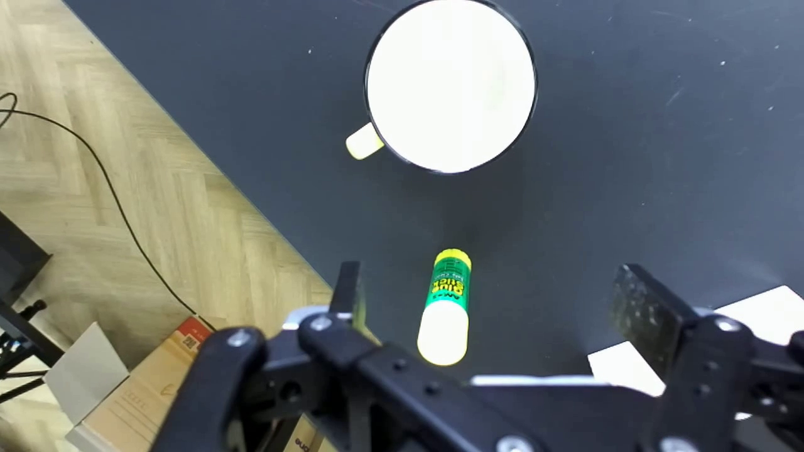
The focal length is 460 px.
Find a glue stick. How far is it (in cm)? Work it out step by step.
Position in the image: (447, 301)
Endpoints: (424, 305), (468, 308)
Span in pixels = √((468 - 424)² + (308 - 305)²) = 44 px
Real span ≈ 2.9 cm
Distance from the camera = focal length · real span / span in pixels = 460 · 2.9 / 44 = 30.3 cm
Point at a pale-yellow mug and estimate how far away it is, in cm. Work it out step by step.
Position in the image: (450, 88)
Endpoints: (365, 70), (536, 99)
Span in pixels = √((536 - 365)² + (99 - 70)²) = 173 px
Real span ≈ 9.4 cm
Distance from the camera = focal length · real span / span in pixels = 460 · 9.4 / 173 = 25.0 cm
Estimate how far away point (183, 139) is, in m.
1.173
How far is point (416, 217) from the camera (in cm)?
37.3
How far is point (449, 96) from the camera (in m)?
0.251
